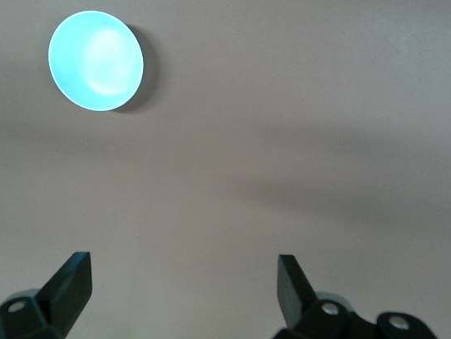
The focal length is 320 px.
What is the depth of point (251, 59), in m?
0.420
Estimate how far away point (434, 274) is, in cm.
49.5
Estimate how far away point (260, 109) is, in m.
0.438
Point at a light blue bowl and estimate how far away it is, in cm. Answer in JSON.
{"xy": [95, 53], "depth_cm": 42.6}
